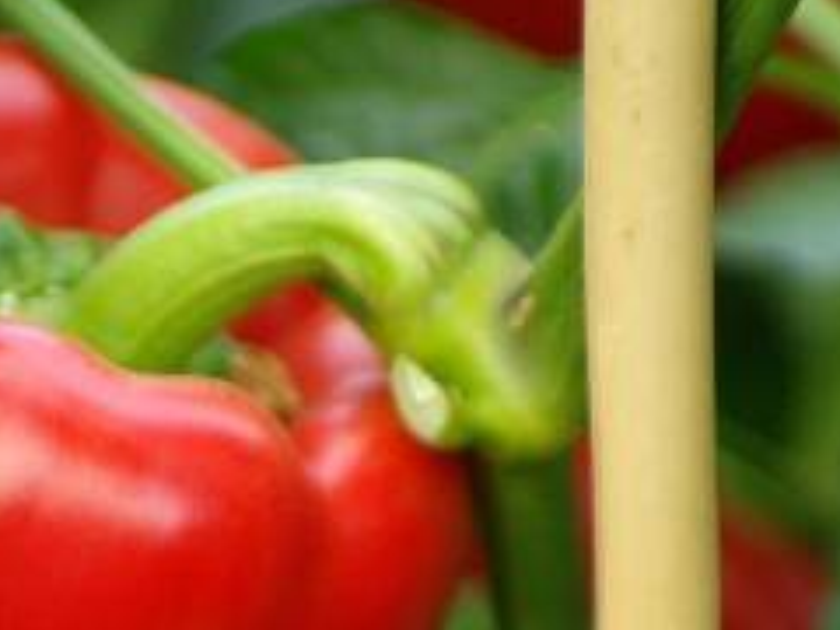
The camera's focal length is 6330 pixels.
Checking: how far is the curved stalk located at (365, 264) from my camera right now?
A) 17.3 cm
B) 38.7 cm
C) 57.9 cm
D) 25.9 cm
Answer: C
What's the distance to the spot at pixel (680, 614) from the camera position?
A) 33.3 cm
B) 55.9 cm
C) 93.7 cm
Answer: B
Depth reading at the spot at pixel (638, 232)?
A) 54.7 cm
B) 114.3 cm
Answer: A
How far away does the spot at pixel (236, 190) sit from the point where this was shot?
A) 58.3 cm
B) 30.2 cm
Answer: A
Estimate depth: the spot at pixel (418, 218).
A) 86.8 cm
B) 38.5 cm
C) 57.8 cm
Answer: C
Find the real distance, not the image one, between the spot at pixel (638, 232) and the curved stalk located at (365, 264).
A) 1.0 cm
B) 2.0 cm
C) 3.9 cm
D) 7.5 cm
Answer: C
